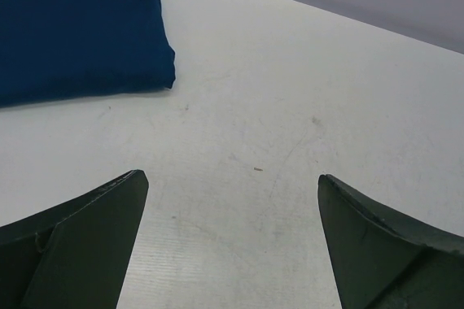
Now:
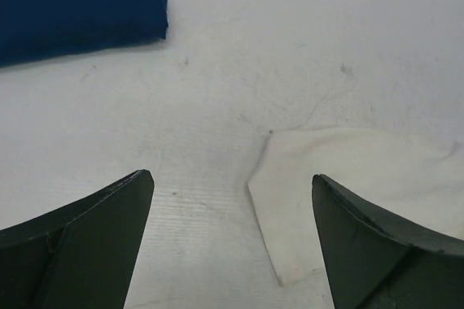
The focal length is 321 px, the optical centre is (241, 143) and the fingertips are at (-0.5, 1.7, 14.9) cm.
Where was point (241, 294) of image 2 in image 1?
[229, 307]
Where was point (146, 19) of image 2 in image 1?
[158, 71]
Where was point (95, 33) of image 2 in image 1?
[115, 80]
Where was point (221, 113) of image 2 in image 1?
[214, 151]
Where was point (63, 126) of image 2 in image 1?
[79, 155]
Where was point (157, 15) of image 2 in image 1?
[167, 69]
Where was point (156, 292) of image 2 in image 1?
[155, 303]
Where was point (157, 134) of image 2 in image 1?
[160, 166]
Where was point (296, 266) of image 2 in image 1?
[276, 284]
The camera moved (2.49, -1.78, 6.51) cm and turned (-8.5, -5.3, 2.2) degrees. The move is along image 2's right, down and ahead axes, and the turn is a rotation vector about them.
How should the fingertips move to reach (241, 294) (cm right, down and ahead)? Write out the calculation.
Match in image 1: (229, 307)
Lens distortion: small
Corrected for the turn = (229, 307) rotated by (8.5, 5.3, -2.2) degrees = (264, 251)
Parallax in y = 251 - 294 = -43 px
Pixels from centre = 251 - 143 = 108 px
Depth = (focal length * move down - pixels from centre * move ahead) / parallax = (321 * (-1.78) - 108 * 6.51) / (-43) = (-571.38 - 703.08) / (-43) = -1274.46 / (-43) = 29.6 cm
Right of the camera = (x - centre x) * depth / focal length = (241 - 241) * 29.6 / 321 = 0.0 cm
Down from the camera = (y - centre y) * depth / focal length = (294 - 143) * 29.6 / 321 = 13.9 cm
Offset = (right, down, depth) - fingertips = (0.0, 13.9, 29.6) - (-0.5, 1.7, 14.9) = (0.5, 12.2, 14.7) cm
Would closing now pinch that exact spot? no
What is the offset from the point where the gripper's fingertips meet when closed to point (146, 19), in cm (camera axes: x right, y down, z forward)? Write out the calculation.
Match in image 1: (158, 71)
Lens distortion: small
Corrected for the turn = (158, 71) rotated by (8.5, 5.3, -2.2) degrees = (182, 24)
Parallax in x = 182 - 146 = 36 px
Pixels from centre = 182 - 241 = -59 px
Depth = (focal length * move right - pixels from centre * move ahead) / parallax = (321 * 2.49 - (-59) * 6.51) / 36 = (799.29 - (-384.09)) / 36 = 1183.38 / 36 = 32.9 cm
Right of the camera ~ -9.8 cm
Down from the camera ~ -12.8 cm
Offset = (right, down, depth) - fingertips = (-9.8, -12.8, 32.9) - (-0.5, 1.7, 14.9) = (-9.3, -14.5, 18.0) cm
Would closing now pinch that exact spot? no
